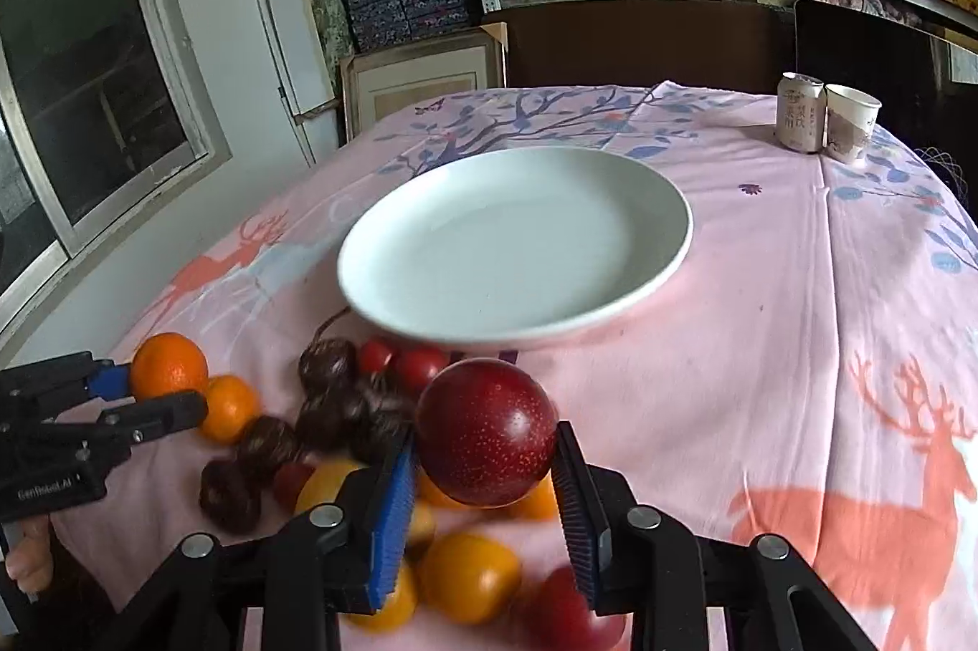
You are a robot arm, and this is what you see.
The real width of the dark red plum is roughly 3.3 cm.
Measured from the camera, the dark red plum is 9.4 cm away.
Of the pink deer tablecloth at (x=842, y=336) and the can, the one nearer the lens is the pink deer tablecloth.
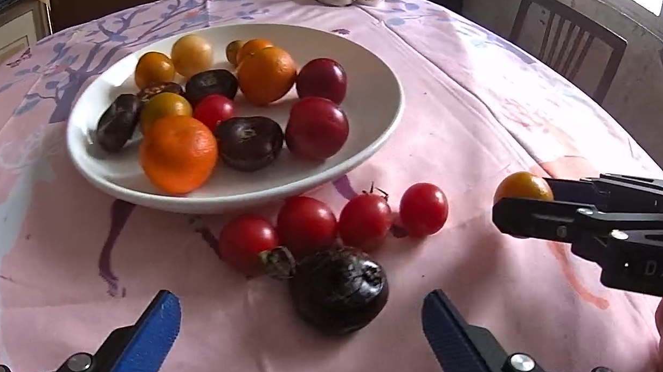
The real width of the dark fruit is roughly 4.2 cm.
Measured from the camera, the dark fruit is 13.4 cm away.
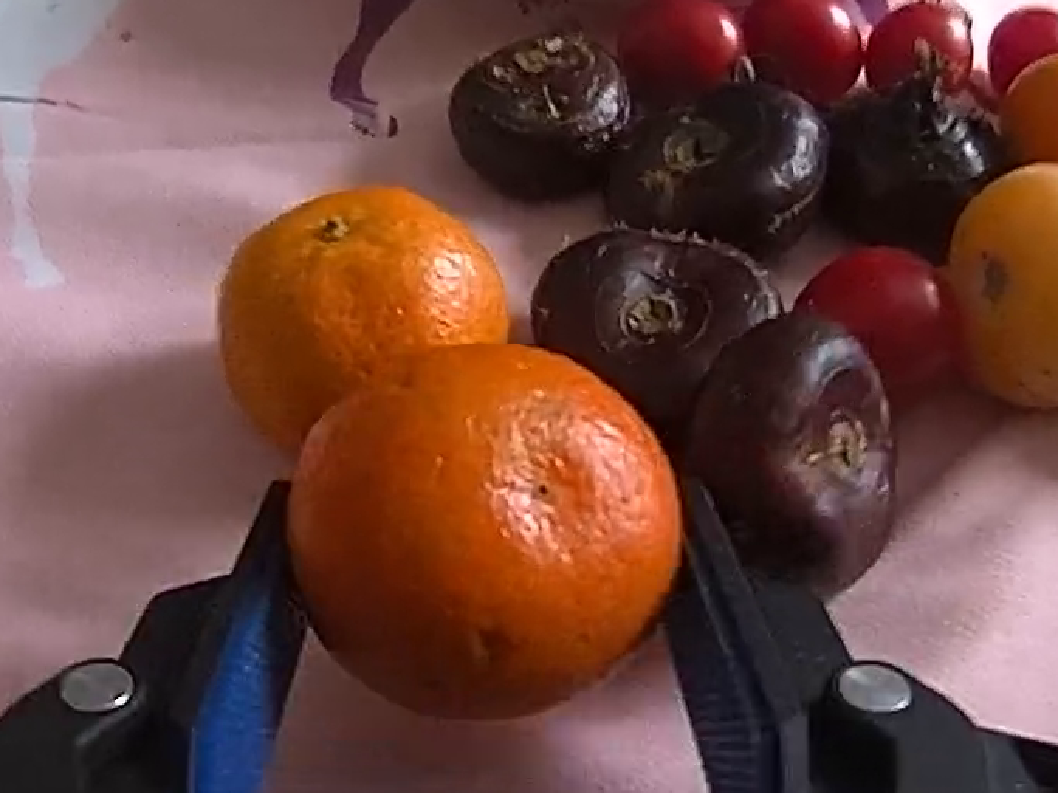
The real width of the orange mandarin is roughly 4.3 cm.
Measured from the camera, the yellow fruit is 14.0 cm away.
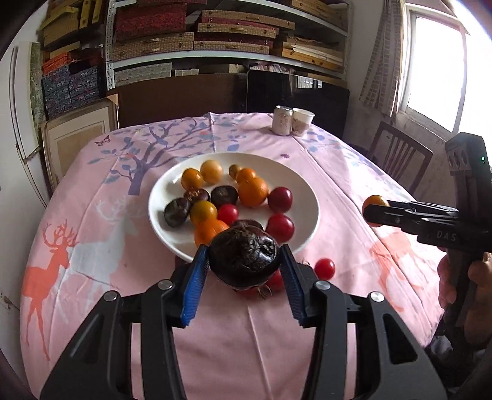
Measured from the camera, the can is 54.7 cm away.
